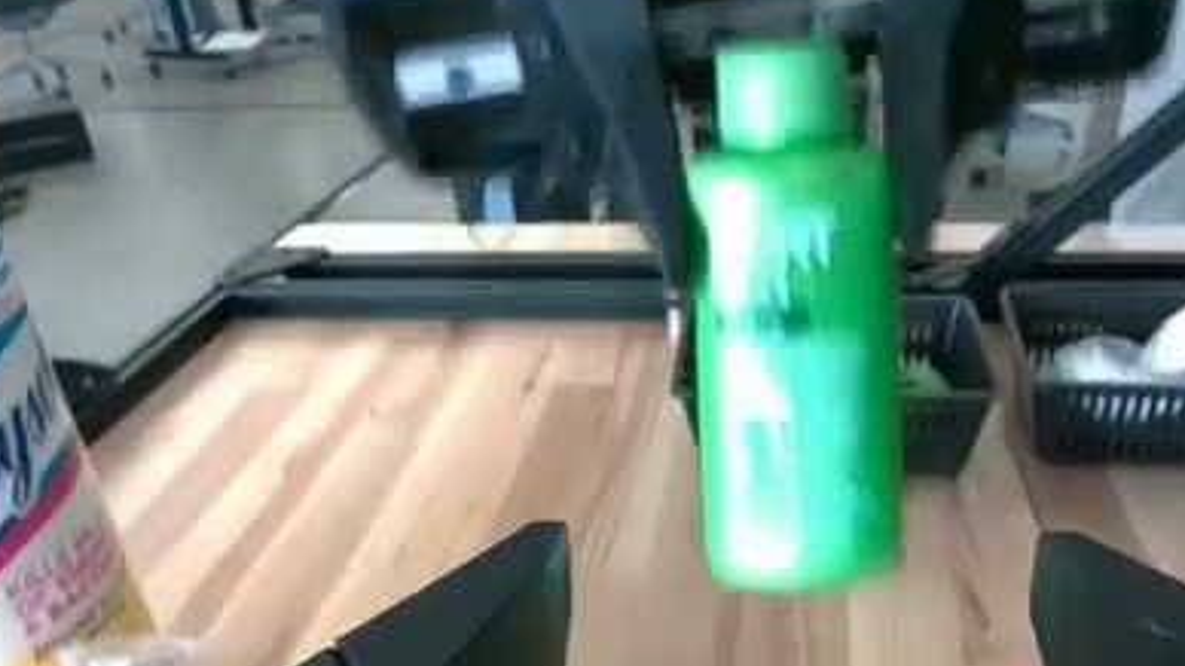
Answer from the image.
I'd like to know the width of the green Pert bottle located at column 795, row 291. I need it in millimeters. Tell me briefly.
roughly 36 mm
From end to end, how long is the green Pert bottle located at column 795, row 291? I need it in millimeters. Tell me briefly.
Roughly 94 mm at its longest.
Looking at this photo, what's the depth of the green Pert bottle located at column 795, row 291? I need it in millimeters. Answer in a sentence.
That's 165 mm.
